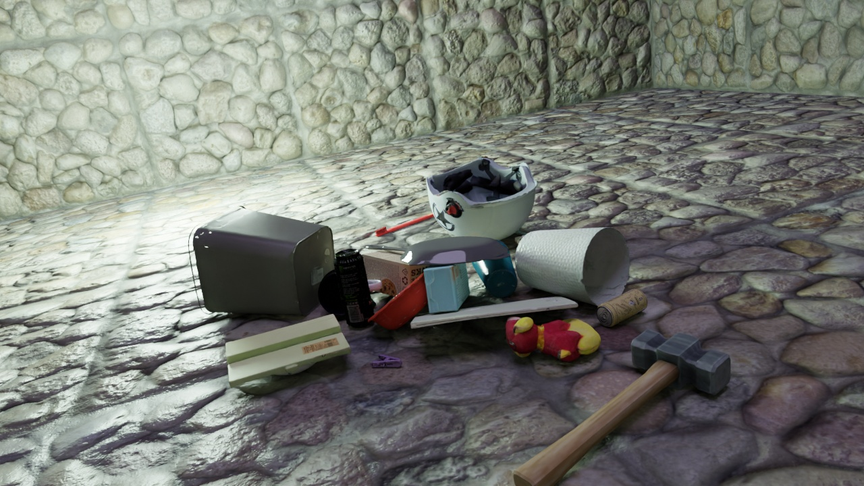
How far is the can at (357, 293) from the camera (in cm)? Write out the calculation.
Edges: (347, 248), (363, 327)
Physical span ~ 14.2 cm
Span in the image = sqrt((363 - 347)**2 + (327 - 248)**2) = 81 px
Focal length ~ 620 px
Distance = focal length * physical span / span in the image = 620 * 14.2 / 81 = 108.7 cm
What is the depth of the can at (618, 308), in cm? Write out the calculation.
Edges: (598, 320), (645, 295)
Physical span ~ 8.5 cm
Span in the image = sqrt((645 - 598)**2 + (320 - 295)**2) = 53 px
Distance = focal length * physical span / span in the image = 620 * 8.5 / 53 = 99.4 cm
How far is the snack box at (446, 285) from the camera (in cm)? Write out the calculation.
Edges: (444, 265), (450, 311)
Physical span ~ 8.2 cm
Span in the image = sqrt((450 - 444)**2 + (311 - 265)**2) = 46 px
Distance = focal length * physical span / span in the image = 620 * 8.2 / 46 = 110.5 cm
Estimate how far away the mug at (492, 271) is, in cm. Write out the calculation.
Edges: (481, 237), (503, 297)
Physical span ~ 12.2 cm
Span in the image = sqrt((503 - 481)**2 + (297 - 237)**2) = 64 px
Distance = focal length * physical span / span in the image = 620 * 12.2 / 64 = 118.2 cm
